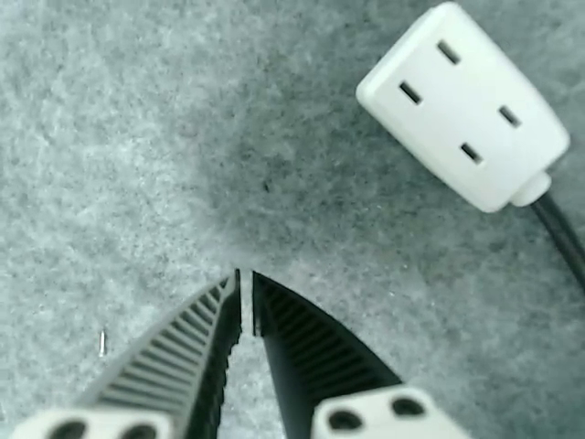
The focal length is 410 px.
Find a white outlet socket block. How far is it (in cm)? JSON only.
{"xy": [466, 105], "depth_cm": 10.0}
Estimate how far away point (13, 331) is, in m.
0.158
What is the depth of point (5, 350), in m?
0.160
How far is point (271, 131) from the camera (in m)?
0.124
